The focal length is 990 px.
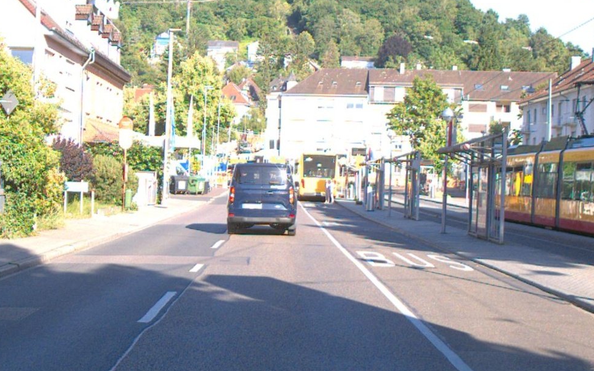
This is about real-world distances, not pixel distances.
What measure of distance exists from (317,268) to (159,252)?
15.1ft

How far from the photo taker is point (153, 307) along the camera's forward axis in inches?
476

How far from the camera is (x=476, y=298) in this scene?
46.3ft

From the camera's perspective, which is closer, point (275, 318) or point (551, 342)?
point (551, 342)

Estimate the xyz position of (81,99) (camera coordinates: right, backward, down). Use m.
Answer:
(-11.26, -50.73, -4.30)

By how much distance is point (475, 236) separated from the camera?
29.3 m

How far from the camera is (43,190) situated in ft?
80.4

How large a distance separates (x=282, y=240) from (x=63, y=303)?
46.8 feet

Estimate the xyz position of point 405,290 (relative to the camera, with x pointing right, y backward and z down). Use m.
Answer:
(1.59, -14.80, 1.49)

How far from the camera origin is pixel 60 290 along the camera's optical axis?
13.8 metres

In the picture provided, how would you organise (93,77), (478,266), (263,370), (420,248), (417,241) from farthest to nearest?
1. (93,77)
2. (417,241)
3. (420,248)
4. (478,266)
5. (263,370)

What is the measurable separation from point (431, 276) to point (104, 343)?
28.5 ft

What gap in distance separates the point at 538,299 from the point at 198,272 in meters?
5.58

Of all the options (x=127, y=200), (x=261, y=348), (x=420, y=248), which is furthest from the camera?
(x=127, y=200)

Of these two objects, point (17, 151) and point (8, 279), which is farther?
point (17, 151)

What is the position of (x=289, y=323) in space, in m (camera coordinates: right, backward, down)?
(-0.09, -10.92, 1.45)

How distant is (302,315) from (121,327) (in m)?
2.34

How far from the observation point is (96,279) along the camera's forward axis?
15201mm

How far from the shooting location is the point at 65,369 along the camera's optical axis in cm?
808

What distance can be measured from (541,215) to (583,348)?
29775mm

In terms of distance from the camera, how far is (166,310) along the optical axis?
11680mm

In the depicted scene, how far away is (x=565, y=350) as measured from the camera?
9796mm

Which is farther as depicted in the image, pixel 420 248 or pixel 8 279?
pixel 420 248
